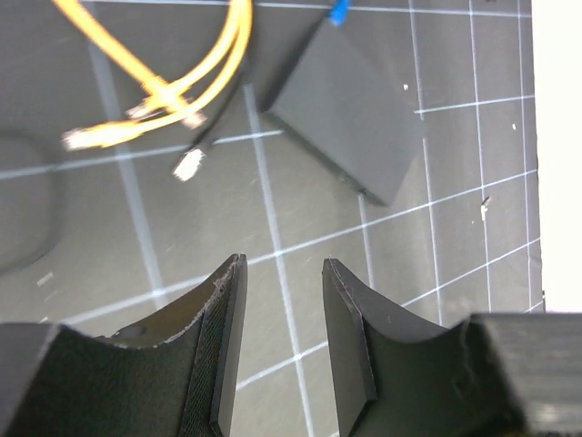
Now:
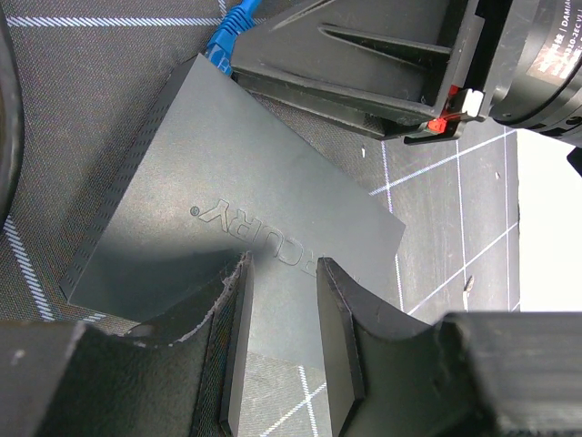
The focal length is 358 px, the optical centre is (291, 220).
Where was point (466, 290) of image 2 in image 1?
[483, 205]
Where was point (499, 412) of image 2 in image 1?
on the gripper
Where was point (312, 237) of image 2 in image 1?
[371, 114]
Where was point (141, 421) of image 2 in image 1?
on the gripper
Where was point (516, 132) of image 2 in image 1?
[534, 97]
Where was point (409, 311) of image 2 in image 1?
[435, 200]
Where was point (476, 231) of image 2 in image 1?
[494, 163]
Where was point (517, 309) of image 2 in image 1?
[538, 243]
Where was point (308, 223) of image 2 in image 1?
[369, 106]
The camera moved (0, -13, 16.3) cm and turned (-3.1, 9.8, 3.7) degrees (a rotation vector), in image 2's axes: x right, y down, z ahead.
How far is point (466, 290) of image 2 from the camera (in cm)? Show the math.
Same point in image 1: (483, 205)
Lens distortion: small
With the camera's turn undone = (483, 205) rotated by (3.1, -9.8, -3.7) degrees = (409, 178)
Parallax in y = 178 - 290 = -112 px
Pixels from centre = 178 - 220 = -42 px
Depth = (focal length × move down - pixels from centre × move ahead) / parallax = (358 × (-13) - (-42) × 16.3) / (-112) = (-4654 - (-684.6)) / (-112) = -3969.4 / (-112) = 35.4 cm
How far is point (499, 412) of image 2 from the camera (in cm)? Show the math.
Same point in image 1: it moves with the camera, so can't triangulate
Estimated depth ≈ 2.9 cm
